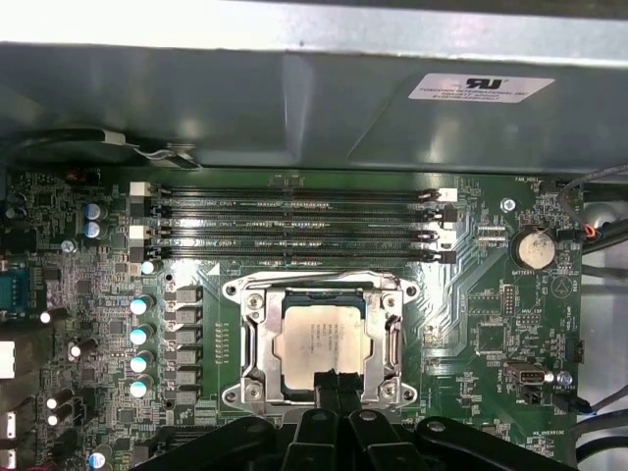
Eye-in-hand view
Of the coin battery at [530, 248] and the case wall at [295, 98], the more distant from the viewpoint is the coin battery.
The camera depth at the cpu at [319, 343] is 0.199 m.
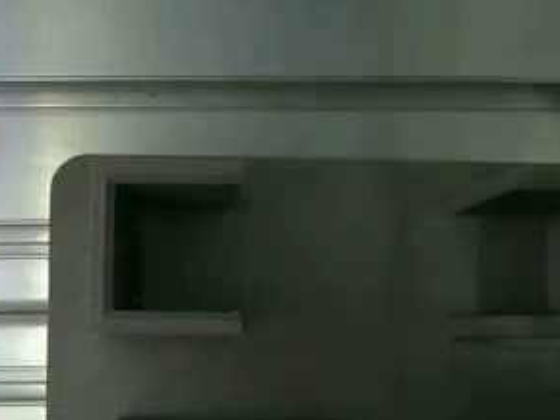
The camera depth at the spot at [221, 417] is 0.198 m.
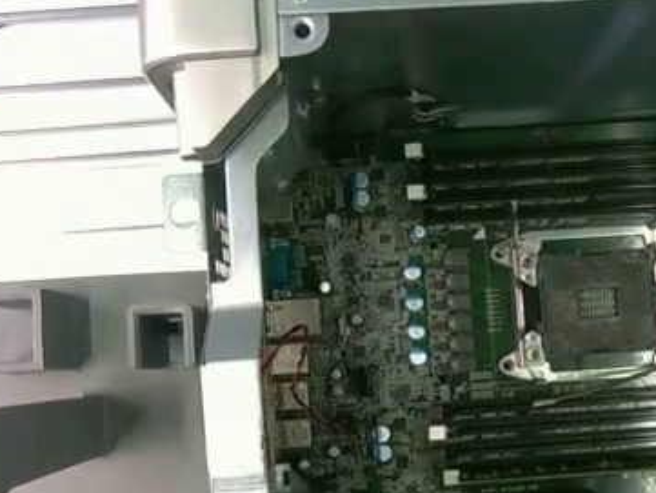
The camera depth at the socket at [593, 304] is 0.348 m.
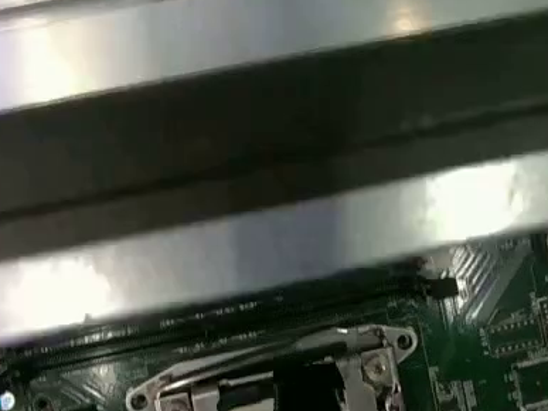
The camera depth at the spot at [162, 356] is 0.197 m.
